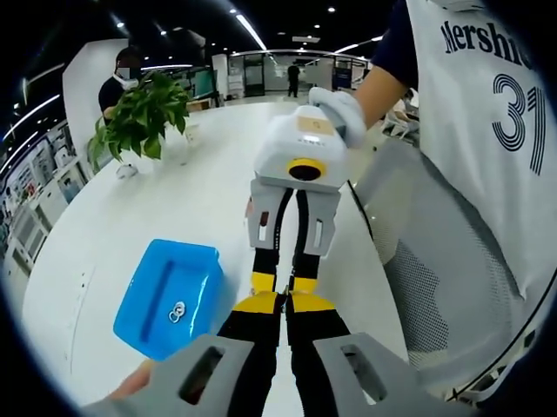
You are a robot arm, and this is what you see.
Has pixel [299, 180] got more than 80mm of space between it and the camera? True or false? True
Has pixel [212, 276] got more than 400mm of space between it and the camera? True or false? False
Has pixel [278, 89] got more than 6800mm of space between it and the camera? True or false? False
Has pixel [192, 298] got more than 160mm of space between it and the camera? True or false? True
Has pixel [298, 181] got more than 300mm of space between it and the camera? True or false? False
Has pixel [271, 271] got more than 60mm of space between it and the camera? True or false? True
